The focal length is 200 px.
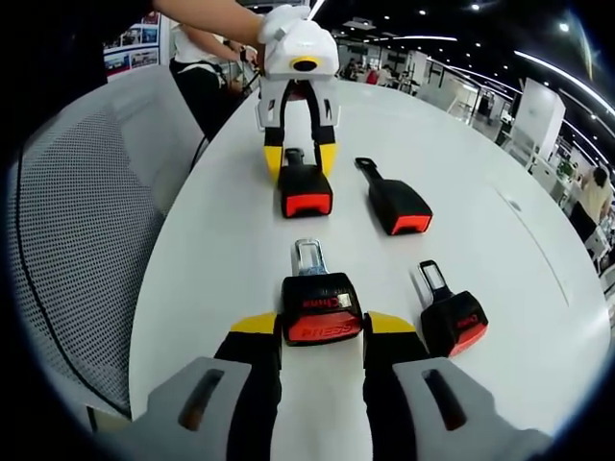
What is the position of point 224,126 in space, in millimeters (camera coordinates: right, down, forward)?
(-220, -249, 417)

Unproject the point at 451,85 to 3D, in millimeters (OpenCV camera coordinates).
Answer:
(3624, -3791, 3470)

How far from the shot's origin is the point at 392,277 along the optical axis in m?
0.17

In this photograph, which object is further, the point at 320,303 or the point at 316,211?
the point at 316,211

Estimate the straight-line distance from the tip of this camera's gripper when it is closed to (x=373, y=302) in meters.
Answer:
0.05

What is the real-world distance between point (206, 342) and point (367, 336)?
0.12 metres

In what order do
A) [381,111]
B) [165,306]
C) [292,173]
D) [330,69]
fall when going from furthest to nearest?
[381,111] → [292,173] → [330,69] → [165,306]

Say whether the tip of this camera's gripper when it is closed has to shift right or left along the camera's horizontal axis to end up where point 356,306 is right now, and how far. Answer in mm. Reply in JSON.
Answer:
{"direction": "right", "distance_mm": 23}

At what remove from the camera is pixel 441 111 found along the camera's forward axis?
0.86m

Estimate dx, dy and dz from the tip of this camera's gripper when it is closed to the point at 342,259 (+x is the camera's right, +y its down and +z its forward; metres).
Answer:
(0.021, -0.033, 0.057)

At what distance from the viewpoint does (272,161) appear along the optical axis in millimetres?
223

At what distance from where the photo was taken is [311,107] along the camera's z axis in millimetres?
219

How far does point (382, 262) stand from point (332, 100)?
0.19 m

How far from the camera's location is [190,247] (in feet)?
0.58

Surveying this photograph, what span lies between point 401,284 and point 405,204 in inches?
3.25

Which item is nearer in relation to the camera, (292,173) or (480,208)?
(292,173)

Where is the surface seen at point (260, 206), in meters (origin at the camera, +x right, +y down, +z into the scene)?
(-0.061, -0.026, 0.225)

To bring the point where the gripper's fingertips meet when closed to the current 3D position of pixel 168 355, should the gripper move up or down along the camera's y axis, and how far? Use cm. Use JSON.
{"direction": "down", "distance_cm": 3.5}

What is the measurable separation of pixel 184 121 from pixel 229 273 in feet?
1.03

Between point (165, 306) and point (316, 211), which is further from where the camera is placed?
point (316, 211)

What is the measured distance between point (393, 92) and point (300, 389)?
1462 millimetres

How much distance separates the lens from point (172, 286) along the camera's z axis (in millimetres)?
144

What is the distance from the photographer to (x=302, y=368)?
0.12 m

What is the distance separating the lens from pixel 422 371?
1.99 inches

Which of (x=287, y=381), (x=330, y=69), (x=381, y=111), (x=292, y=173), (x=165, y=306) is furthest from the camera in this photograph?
(x=381, y=111)

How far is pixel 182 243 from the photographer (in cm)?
17.7

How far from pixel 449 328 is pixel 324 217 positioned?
0.532 feet
